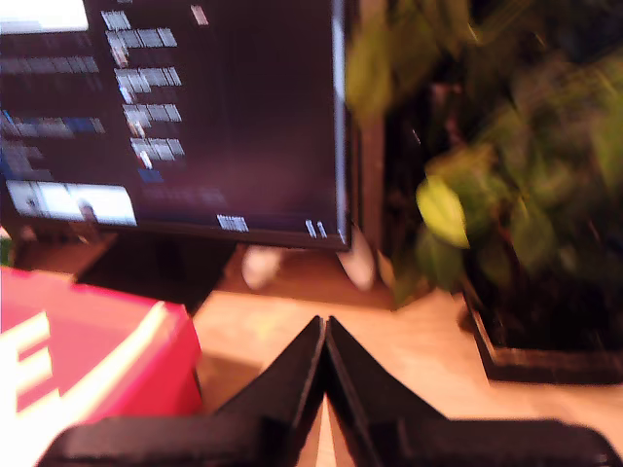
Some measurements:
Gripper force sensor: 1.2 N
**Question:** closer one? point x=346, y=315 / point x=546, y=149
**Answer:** point x=546, y=149

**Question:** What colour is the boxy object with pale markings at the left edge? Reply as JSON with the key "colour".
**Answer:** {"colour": "red"}

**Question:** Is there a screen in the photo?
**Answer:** Yes, at the upper left.

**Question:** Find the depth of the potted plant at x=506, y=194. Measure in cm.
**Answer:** around 32.0 cm

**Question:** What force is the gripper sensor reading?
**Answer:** 1.2 N

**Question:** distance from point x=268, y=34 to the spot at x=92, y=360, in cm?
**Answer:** around 26.2 cm

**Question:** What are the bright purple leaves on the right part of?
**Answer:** The leaves are green, not purple; they're part of a plant.

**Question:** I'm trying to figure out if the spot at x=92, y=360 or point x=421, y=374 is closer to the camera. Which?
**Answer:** the spot at x=92, y=360

